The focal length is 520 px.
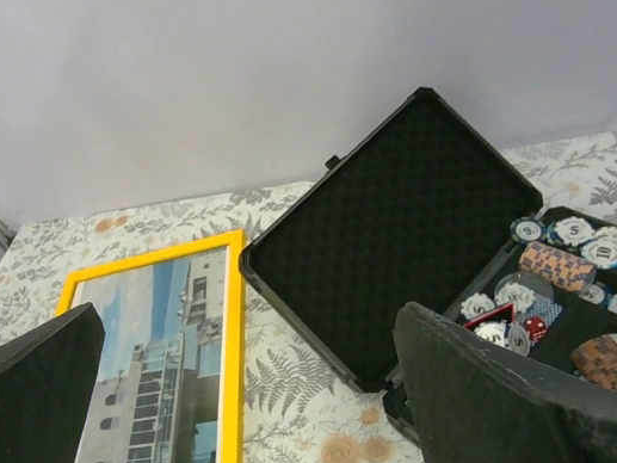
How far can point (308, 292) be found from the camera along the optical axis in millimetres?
572

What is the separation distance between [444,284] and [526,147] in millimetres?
324

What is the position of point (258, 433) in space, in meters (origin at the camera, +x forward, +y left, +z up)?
(0.611, 0.061, -0.244)

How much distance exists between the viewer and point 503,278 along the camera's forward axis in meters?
0.60

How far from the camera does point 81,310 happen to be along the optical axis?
12.9 cm

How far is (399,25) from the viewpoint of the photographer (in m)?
0.70

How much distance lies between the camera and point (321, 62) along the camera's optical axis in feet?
2.44

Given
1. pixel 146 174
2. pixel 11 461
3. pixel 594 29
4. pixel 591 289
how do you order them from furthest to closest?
pixel 146 174
pixel 594 29
pixel 591 289
pixel 11 461

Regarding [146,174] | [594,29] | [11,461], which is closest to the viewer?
[11,461]

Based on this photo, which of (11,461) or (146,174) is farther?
(146,174)

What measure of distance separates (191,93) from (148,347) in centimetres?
39.4

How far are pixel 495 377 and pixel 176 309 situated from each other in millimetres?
731

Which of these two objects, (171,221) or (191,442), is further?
(171,221)

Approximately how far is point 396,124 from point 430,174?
7.3cm

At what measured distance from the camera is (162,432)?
25.21 inches

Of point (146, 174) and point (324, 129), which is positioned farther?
point (146, 174)

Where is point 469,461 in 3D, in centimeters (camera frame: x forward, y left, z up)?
(10.1, -3.1, -4.4)

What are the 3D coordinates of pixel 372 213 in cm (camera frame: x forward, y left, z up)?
(62.1, -7.3, 2.1)

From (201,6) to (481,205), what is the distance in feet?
1.46

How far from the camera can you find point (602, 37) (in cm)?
70.3

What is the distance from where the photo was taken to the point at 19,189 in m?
0.97

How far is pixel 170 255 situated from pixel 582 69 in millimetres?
663

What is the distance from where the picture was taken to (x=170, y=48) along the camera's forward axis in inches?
28.96
